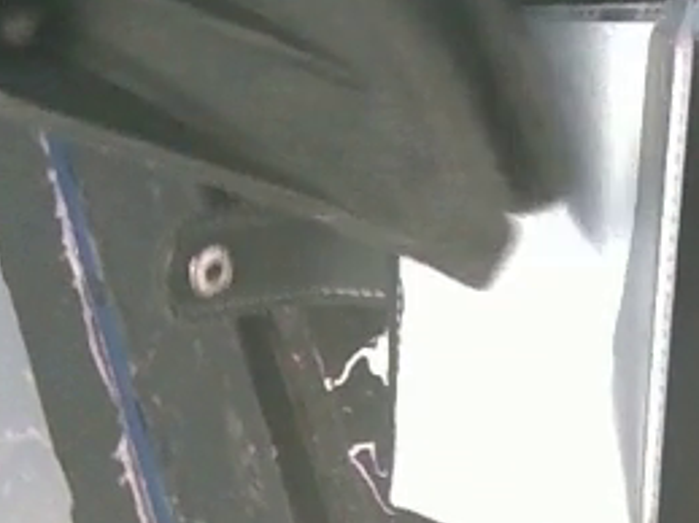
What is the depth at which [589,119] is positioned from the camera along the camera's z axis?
0.187 m

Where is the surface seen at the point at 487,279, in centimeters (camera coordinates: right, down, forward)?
(2.1, 0.3, 18.3)

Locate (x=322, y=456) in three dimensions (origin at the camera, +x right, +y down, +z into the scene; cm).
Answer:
(-0.6, 4.6, 28.5)

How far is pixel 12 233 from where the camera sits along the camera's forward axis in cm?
42.6

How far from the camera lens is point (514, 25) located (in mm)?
182

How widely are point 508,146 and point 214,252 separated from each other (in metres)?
0.160

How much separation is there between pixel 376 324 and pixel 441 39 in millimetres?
104

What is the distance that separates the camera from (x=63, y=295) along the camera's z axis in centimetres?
39.7

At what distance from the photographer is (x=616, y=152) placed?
183mm

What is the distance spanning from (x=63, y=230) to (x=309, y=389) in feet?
0.433

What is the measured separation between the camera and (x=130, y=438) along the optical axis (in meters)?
0.364

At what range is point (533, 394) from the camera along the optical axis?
20.4 cm

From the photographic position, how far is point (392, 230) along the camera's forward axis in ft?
0.602

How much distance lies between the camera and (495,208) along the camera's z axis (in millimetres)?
175

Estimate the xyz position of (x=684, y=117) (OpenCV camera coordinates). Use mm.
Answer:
(48, -21, 166)
